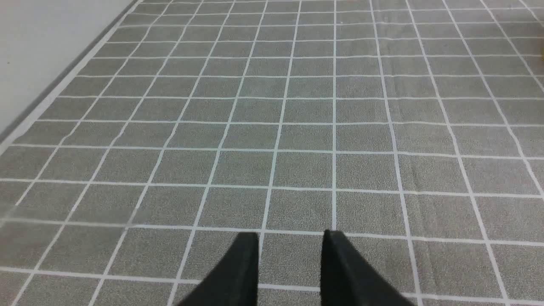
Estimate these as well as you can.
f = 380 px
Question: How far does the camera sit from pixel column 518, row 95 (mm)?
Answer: Depth: 357 millimetres.

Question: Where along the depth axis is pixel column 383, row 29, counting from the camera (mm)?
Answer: About 471 millimetres from the camera.

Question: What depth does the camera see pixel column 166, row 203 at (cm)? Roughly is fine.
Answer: It's about 29 centimetres away.

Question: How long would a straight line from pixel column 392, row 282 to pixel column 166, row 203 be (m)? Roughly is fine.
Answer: Somewhere around 0.17 metres.

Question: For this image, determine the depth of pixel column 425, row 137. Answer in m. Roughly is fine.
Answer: Its depth is about 0.32 metres.

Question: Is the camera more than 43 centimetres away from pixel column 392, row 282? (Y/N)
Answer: N.

